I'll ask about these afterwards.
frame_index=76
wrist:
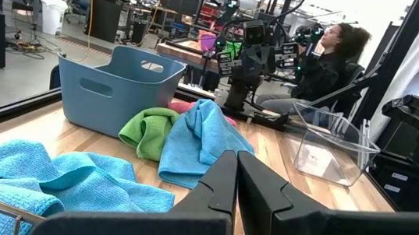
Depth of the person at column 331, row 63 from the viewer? 2.1 m
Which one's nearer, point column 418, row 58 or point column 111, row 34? point column 418, row 58
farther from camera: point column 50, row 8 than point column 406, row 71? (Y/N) Y
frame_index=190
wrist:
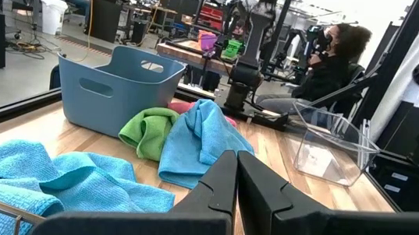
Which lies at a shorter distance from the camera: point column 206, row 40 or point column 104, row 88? point column 104, row 88
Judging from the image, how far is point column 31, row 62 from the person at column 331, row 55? 3.5 m
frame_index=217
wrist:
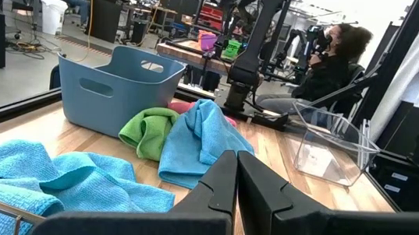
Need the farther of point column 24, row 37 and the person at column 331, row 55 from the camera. point column 24, row 37
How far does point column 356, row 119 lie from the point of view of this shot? 0.7 m
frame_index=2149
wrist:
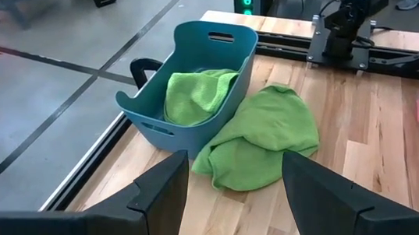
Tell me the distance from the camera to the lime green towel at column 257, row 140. 0.4 m
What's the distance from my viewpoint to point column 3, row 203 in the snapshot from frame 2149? 1.4 m
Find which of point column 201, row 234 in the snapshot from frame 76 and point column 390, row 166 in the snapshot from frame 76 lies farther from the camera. point column 390, row 166 in the snapshot from frame 76
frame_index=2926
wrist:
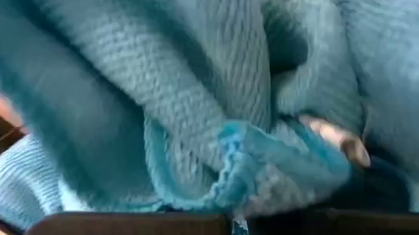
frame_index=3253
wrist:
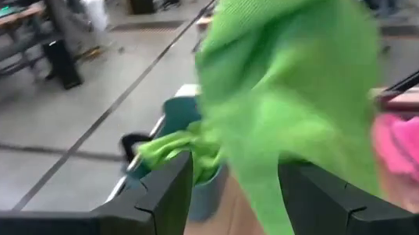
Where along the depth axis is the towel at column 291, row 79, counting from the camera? 0.1 m
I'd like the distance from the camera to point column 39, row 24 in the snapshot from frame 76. 4.7 m
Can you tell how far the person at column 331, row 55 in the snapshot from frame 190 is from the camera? 2.1 m
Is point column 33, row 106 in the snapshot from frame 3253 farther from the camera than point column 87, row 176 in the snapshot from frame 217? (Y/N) Y
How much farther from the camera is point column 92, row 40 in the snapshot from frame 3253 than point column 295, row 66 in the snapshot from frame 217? 2.6 m
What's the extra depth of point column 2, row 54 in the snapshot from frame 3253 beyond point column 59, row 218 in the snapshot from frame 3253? 3.0 m
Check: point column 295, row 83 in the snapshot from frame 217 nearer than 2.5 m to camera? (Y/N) Y
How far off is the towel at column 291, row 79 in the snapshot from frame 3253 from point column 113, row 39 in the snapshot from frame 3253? 4.9 m
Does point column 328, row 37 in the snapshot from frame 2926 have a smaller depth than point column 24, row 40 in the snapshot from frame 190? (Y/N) Y
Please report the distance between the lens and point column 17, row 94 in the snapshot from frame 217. 2.4 m
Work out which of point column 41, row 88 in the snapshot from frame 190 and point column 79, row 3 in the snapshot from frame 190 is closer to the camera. point column 41, row 88 in the snapshot from frame 190
